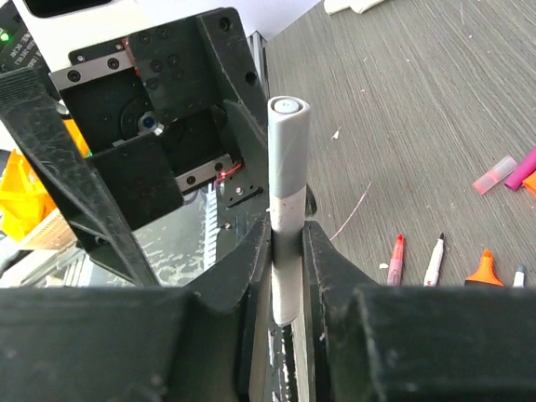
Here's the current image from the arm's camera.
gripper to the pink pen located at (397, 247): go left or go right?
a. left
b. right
b. right

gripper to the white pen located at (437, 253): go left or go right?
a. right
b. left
a. right

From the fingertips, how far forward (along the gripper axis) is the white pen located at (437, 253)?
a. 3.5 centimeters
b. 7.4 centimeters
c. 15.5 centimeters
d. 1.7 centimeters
b. 7.4 centimeters

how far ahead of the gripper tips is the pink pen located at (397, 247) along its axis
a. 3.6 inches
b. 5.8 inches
a. 3.6 inches

